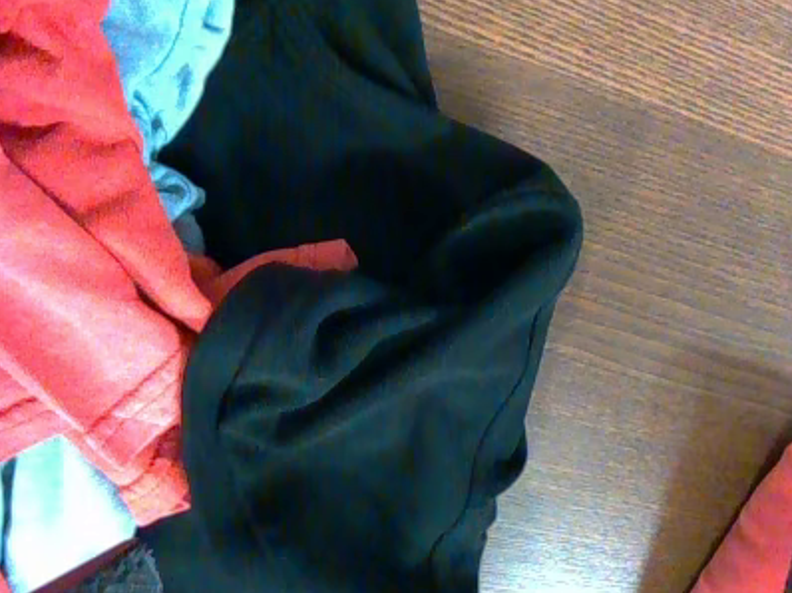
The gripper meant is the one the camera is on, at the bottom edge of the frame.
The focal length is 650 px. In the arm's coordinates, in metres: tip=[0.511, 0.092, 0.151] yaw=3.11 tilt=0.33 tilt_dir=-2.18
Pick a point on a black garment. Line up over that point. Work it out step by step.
Black garment: at (359, 343)
Where the gripper would land: (411, 391)
Gap right in the picture ≈ -0.016 m
Gap up in the picture ≈ 0.017 m
Picture right, in the arm's axes = (cos(yaw), sin(yaw)) = (cos(3.11), sin(3.11)) = (-1.000, 0.032)
Picture up, in the arm's axes = (-sin(yaw), cos(yaw)) = (-0.032, -1.000)
Move = gap right × picture right + gap up × picture up = -0.016 × (-1.000, 0.032) + 0.017 × (-0.032, -1.000) = (0.015, -0.018) m
Target = tip + move = (0.511, 0.092) + (0.015, -0.018) = (0.526, 0.074) m
Length of the move = √(0.015² + (-0.018)²) = 0.023 m
Lined up before the move (within 0.02 m)? 0.023 ≥ 0.02, so no
